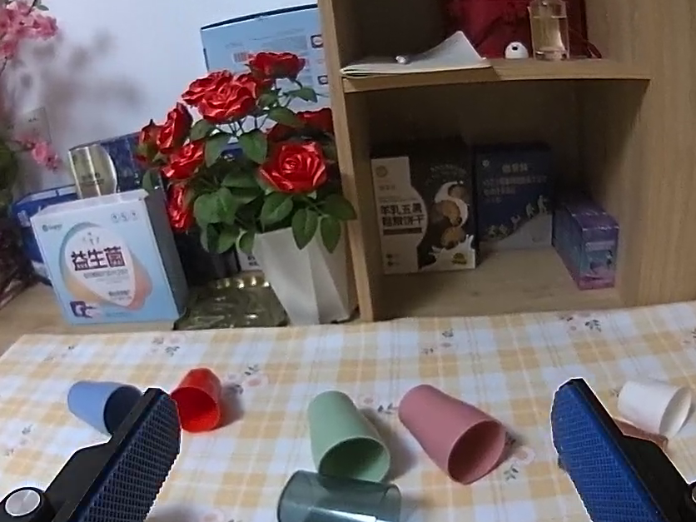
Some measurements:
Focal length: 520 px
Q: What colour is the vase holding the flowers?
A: The vase is white.
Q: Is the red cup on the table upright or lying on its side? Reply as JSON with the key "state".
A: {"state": "lying on its side"}
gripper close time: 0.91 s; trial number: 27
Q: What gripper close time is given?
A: 0.91 s
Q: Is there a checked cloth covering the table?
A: Yes, there is.
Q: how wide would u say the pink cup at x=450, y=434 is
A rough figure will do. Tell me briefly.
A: To fit around the pink cup at x=450, y=434, the fingers should spread 3 in.
